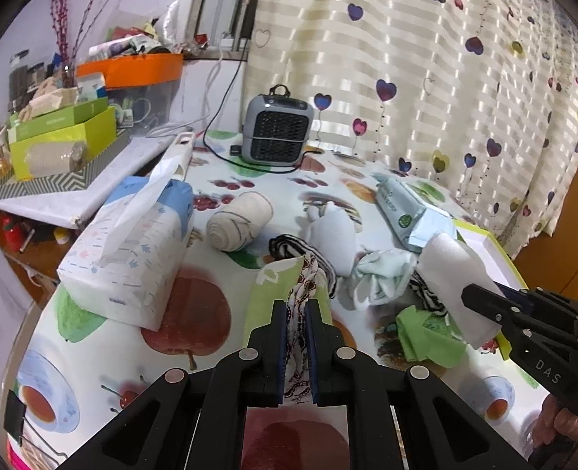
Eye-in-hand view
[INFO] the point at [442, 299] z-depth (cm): 17
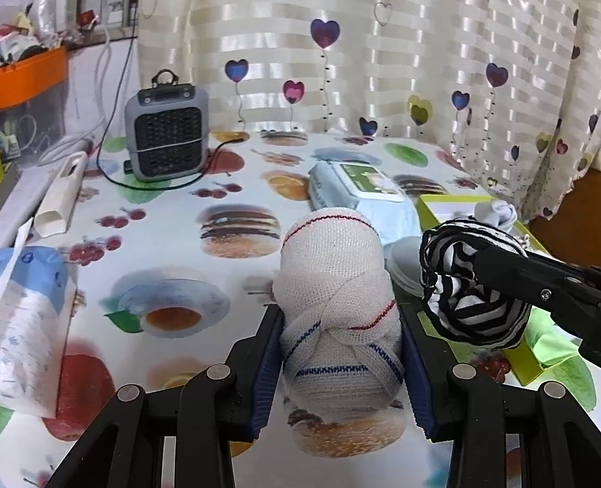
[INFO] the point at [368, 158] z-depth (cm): 55
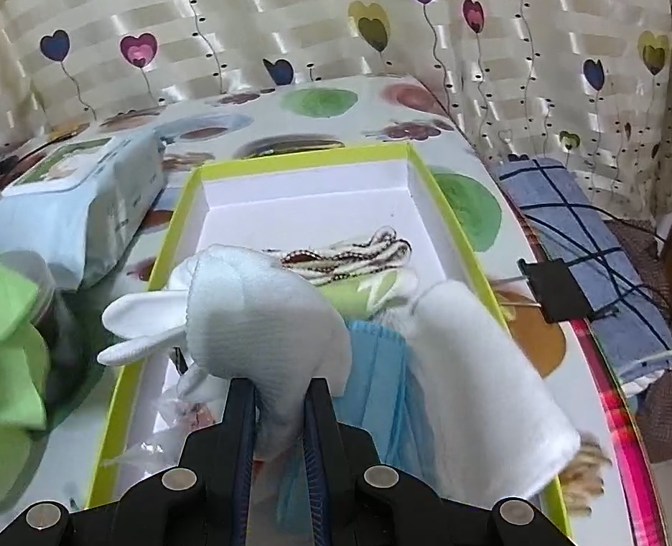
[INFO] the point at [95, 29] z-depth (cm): 46
